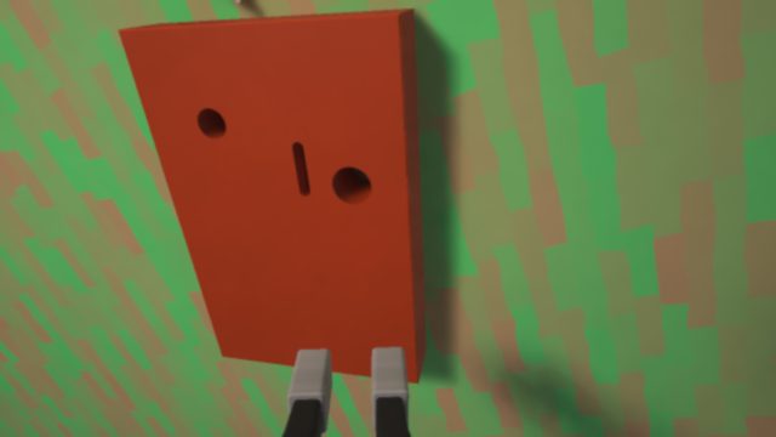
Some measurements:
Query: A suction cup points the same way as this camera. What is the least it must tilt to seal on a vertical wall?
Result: roughly 59°
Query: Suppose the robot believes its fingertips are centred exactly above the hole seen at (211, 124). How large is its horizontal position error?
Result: roughly 3.1 inches
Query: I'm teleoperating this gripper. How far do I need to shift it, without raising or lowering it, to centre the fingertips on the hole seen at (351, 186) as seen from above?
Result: roughly 1.4 inches
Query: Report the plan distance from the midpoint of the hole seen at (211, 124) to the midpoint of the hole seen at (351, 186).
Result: roughly 2.0 inches
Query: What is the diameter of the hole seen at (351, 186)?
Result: roughly 0.5 inches
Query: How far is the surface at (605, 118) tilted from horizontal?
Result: roughly 0°
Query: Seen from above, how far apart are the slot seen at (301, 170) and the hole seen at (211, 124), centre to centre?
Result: roughly 1.3 inches
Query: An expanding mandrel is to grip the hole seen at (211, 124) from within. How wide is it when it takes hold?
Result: roughly 0.4 inches
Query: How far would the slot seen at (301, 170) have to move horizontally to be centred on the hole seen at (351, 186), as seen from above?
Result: roughly 0.7 inches
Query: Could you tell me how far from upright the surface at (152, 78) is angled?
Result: roughly 90°
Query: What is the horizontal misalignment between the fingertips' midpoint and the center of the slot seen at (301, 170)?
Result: roughly 1.9 inches
